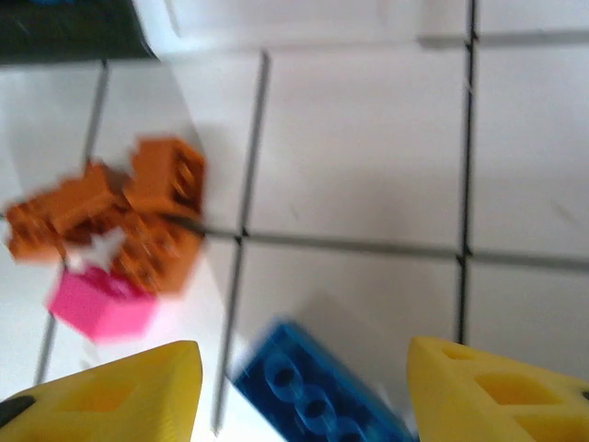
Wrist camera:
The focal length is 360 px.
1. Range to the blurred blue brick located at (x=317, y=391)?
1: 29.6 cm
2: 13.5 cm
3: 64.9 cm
2
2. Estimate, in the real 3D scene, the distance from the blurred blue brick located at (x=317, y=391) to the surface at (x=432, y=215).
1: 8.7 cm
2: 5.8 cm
1
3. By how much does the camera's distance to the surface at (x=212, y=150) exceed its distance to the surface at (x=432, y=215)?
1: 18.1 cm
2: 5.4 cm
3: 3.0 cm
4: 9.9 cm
3
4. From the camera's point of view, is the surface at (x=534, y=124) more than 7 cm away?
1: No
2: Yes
2
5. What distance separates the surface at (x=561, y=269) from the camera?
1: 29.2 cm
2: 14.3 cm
2
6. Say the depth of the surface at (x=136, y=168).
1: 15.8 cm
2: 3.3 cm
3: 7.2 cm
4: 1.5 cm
1
